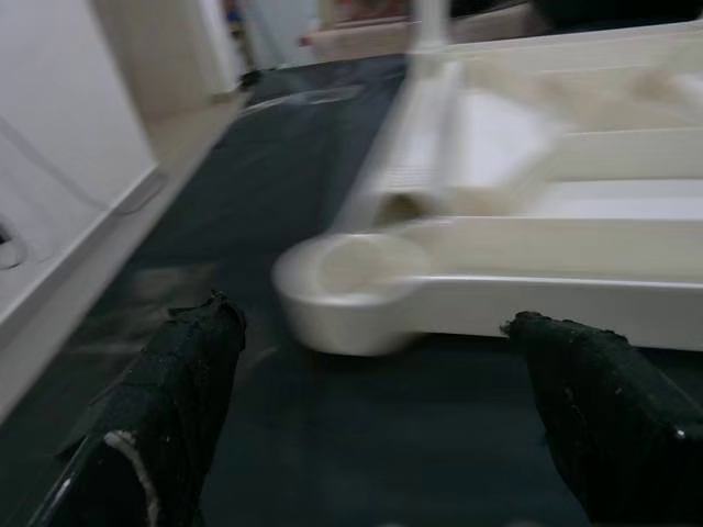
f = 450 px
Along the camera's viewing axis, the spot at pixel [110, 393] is 6 cm out.
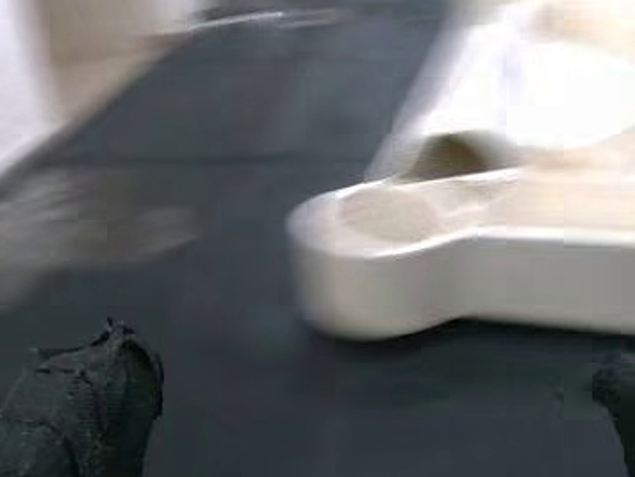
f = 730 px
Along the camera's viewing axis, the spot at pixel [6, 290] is 28 cm out.
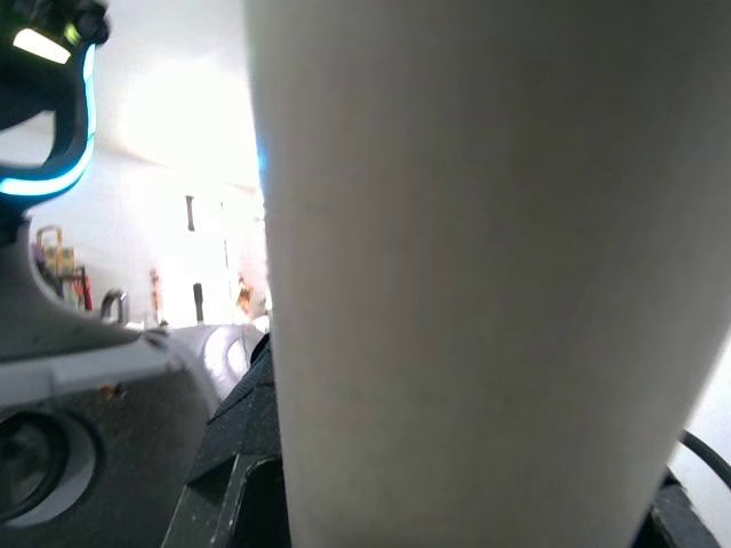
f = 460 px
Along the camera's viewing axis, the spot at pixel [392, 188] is 4 cm out.
